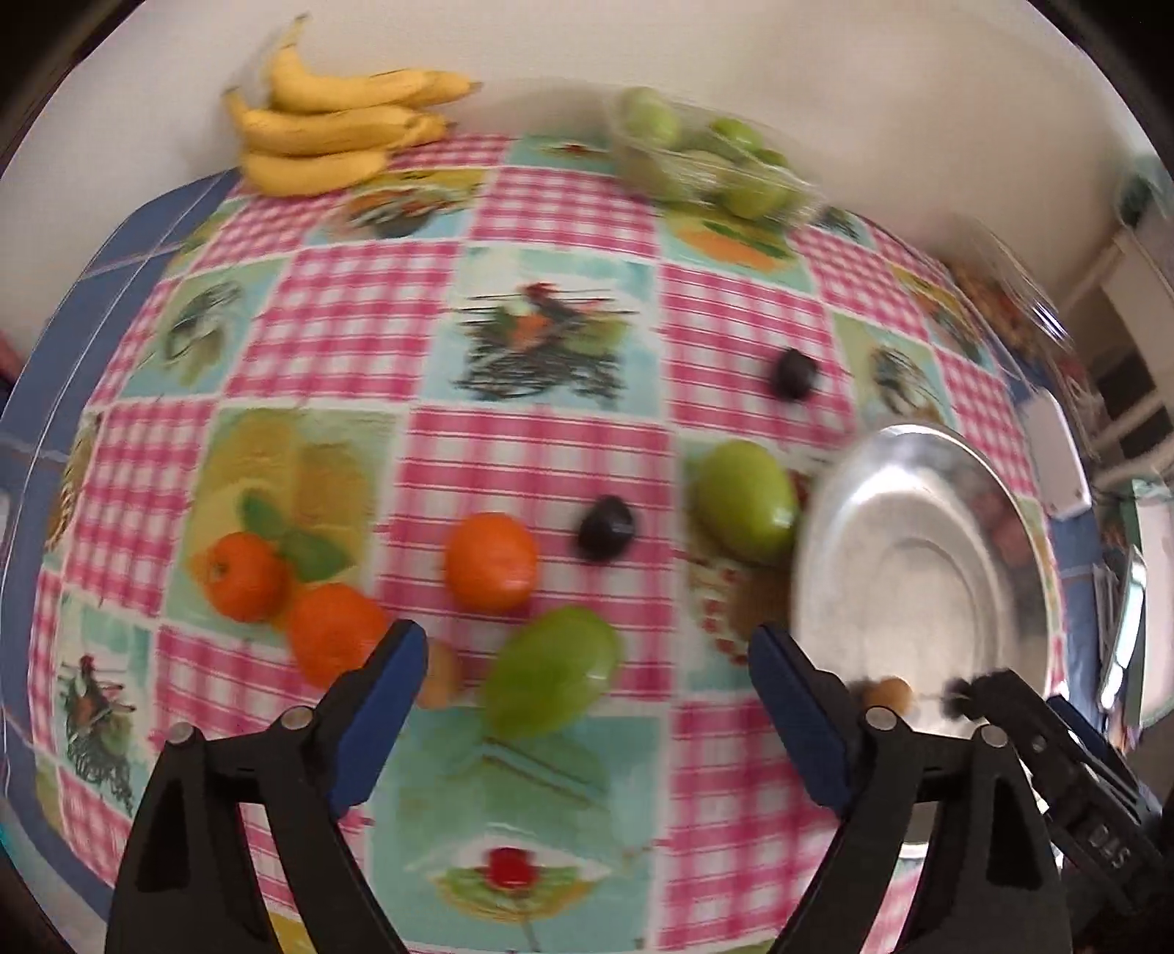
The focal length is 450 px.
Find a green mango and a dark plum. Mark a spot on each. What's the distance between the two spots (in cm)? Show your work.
Green mango: pixel (551, 672), depth: about 13.7 cm
Dark plum: pixel (606, 529), depth: about 16.7 cm
Gap across the image: about 4.8 cm
Depth gap = 16.7 - 13.7 = 3.0 cm
Straight-line distance = sqrt(gap across the image^2 + depth gap^2) = sqrt(4.8^2 + 3.0^2) = 5.7 cm
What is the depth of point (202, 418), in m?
0.180
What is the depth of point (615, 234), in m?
0.260
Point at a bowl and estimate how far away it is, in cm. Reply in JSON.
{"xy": [918, 558], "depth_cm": 20.4}
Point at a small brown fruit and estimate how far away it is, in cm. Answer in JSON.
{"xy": [441, 676], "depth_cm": 14.0}
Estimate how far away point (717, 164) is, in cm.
24.4
